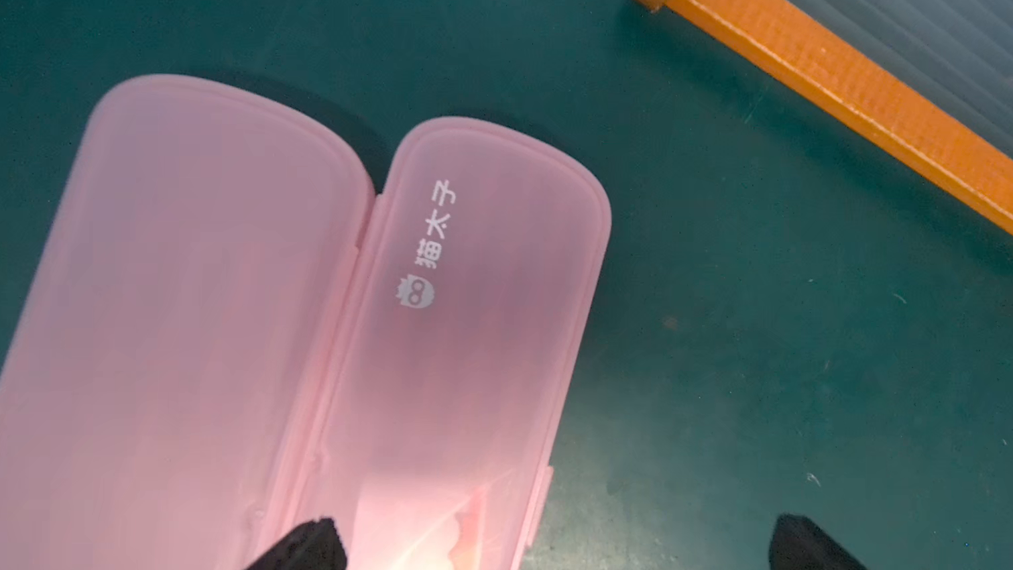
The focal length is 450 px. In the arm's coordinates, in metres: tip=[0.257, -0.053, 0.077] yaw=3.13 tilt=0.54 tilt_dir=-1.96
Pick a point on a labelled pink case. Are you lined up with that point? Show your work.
Labelled pink case: pixel (290, 349)
Going straight down, the gripper lands at: (521, 442)
Offset right in the picture ≈ -0.070 m
Offset up in the picture ≈ 0.030 m
Picture right, in the arm's axes = (cos(yaw), sin(yaw)) = (cos(3.13), sin(3.13)) = (-1.000, 0.012)
Picture up, in the arm's axes = (-sin(yaw), cos(yaw)) = (-0.012, -1.000)
Move = offset right × picture right + offset up × picture up = -0.070 × (-1.000, 0.012) + 0.030 × (-0.012, -1.000) = (0.070, -0.031) m
Target = tip + move = (0.257, -0.053) + (0.070, -0.031) = (0.327, -0.084) m
Distance to move = √(0.070² + (-0.031)²) = 0.077 m
Lined up (within 0.02 m)? 0.077 ≥ 0.02, so no
